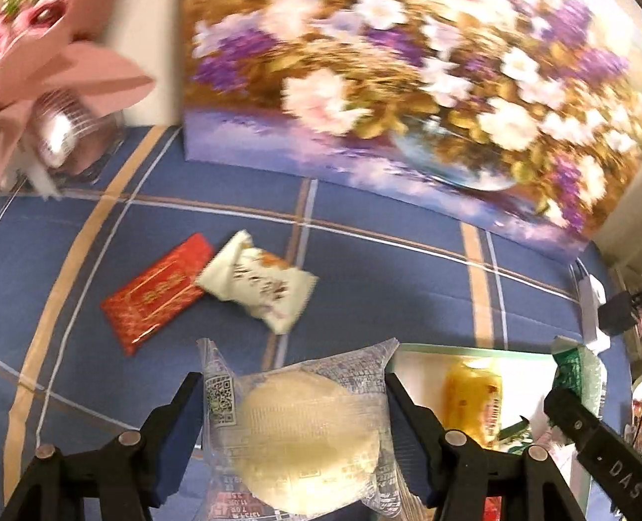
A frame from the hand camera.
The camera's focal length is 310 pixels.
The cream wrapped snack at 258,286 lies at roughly 24.4 cm from the camera.
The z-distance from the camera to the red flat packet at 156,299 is 22.9 cm.
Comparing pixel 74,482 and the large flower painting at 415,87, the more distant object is the large flower painting at 415,87.
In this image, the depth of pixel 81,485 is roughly 4.2 cm.
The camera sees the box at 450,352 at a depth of 23.6 cm.
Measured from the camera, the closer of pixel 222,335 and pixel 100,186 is pixel 222,335.
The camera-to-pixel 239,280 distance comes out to 24.5 cm.
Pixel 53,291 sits 21.8 cm from the camera.
